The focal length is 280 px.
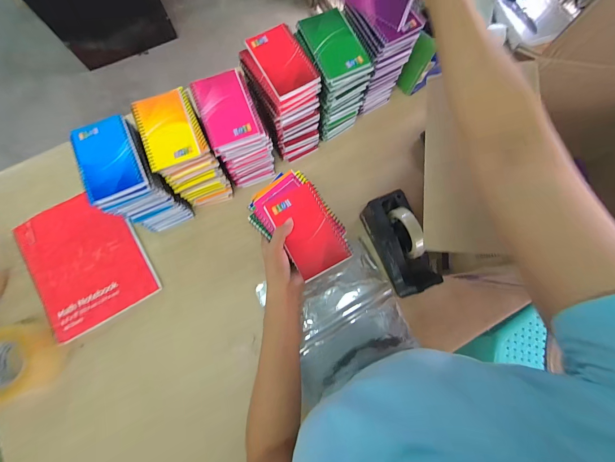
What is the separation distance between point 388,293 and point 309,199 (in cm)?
31.8

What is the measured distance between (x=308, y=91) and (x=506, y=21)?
0.651 meters

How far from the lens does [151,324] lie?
631mm

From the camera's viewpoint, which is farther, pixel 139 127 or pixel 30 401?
pixel 30 401

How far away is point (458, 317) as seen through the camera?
62.3 centimetres

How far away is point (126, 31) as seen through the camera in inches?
68.67

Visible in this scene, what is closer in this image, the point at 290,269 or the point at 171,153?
the point at 290,269

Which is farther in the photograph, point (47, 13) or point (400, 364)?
point (47, 13)

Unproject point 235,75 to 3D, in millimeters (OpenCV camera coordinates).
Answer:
(-132, -283, 505)

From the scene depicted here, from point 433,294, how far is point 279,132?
49.7 cm

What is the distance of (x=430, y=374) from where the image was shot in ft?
0.890

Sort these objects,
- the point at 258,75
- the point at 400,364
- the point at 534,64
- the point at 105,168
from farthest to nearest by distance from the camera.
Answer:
1. the point at 258,75
2. the point at 105,168
3. the point at 534,64
4. the point at 400,364

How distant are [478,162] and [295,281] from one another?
290 millimetres

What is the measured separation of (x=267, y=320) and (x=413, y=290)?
30.6 cm

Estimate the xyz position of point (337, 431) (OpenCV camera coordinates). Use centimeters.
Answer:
(2.8, 18.7, 25.9)

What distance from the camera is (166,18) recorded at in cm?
184.6

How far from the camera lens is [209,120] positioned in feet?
1.580

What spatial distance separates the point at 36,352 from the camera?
557 millimetres

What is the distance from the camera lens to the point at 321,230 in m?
0.426

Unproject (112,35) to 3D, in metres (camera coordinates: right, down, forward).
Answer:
(-1.226, -1.224, 1.742)

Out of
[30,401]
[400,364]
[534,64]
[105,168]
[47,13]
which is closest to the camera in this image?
[400,364]

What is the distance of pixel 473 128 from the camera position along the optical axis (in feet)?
1.040

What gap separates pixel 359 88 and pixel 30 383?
0.897 metres
